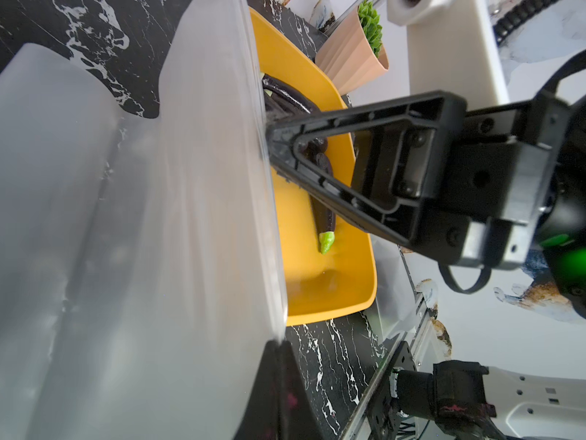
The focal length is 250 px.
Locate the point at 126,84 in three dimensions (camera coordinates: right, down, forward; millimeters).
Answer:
(-166, -126, 231)

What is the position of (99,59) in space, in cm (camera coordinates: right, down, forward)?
(-18.3, -14.2, 21.7)

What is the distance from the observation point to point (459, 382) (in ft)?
1.216

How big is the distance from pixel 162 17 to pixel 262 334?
14.11 inches

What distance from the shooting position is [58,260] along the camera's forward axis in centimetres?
16.5

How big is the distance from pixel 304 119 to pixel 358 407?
412mm

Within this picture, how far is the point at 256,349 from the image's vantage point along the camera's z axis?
0.335 ft

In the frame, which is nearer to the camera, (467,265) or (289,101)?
(467,265)

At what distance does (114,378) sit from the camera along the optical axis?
173 mm

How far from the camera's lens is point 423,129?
0.114 m

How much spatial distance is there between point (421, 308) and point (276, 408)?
2.315 feet

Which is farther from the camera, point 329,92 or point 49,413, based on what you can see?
point 329,92

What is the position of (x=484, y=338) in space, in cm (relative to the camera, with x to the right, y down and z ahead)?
(46.4, 27.0, 63.6)

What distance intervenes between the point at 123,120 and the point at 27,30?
0.086 metres

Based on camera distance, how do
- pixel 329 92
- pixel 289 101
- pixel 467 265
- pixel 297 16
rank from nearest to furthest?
1. pixel 467 265
2. pixel 289 101
3. pixel 329 92
4. pixel 297 16

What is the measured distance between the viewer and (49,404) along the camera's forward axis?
149 mm

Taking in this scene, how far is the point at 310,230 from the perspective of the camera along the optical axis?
0.388 meters

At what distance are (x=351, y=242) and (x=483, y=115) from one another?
0.930 feet

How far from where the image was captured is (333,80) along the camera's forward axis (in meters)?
0.536

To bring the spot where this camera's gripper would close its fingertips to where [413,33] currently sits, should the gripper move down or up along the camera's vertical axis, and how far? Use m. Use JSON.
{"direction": "up", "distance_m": 0.146}

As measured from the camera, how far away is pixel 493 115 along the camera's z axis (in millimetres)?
106

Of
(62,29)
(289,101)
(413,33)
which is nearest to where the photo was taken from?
(413,33)

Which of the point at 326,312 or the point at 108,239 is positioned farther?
the point at 326,312

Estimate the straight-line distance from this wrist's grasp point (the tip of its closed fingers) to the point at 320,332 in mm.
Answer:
280

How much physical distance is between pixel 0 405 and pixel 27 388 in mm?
12

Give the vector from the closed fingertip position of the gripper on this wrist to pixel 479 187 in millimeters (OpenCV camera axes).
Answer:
(81, -61, 8)

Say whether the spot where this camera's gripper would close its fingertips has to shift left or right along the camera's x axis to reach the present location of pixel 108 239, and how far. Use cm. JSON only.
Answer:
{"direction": "left", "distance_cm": 14.4}
